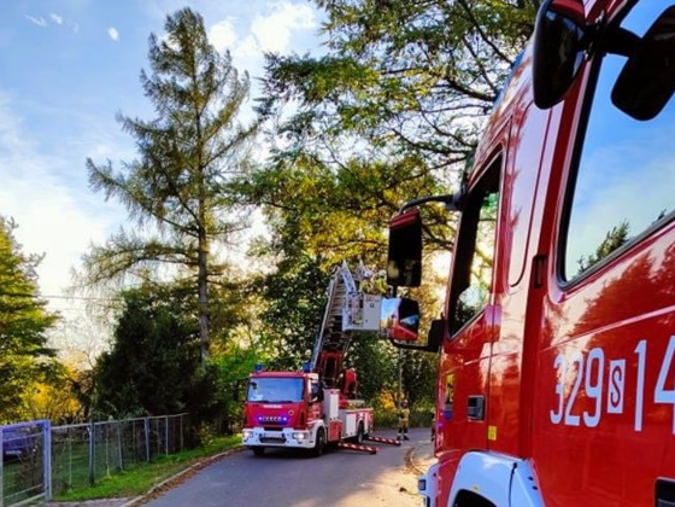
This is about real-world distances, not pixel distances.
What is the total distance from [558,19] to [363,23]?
1099cm

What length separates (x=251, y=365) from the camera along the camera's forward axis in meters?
35.2

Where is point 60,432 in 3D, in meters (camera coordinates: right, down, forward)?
(-4.84, 3.13, 12.70)

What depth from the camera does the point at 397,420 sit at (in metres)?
38.3

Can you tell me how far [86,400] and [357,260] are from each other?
9.58 meters

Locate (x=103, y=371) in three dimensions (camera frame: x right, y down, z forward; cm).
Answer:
(-704, 353, 2178)

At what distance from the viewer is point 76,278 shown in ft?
101

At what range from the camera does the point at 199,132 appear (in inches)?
1230

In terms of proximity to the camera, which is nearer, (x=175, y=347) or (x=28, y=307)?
(x=175, y=347)

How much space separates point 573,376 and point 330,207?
1376 cm

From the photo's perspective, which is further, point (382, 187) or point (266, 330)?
point (266, 330)

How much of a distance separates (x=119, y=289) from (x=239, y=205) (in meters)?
13.8

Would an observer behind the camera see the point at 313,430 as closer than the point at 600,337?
No

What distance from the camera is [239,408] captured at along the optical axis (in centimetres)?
3254

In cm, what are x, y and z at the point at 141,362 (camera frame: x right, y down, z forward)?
(-588, 328, 2174)

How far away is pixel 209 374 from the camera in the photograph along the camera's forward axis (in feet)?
79.8

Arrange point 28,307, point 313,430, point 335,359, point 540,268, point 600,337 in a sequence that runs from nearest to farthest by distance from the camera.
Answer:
1. point 600,337
2. point 540,268
3. point 313,430
4. point 335,359
5. point 28,307

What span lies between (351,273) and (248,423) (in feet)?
18.0

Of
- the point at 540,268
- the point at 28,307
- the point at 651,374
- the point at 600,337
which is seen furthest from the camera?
the point at 28,307

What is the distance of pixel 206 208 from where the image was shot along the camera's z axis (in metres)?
30.9

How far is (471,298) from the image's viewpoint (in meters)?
3.59

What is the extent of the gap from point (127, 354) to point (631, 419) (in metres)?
21.7

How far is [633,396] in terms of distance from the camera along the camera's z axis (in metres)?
1.58
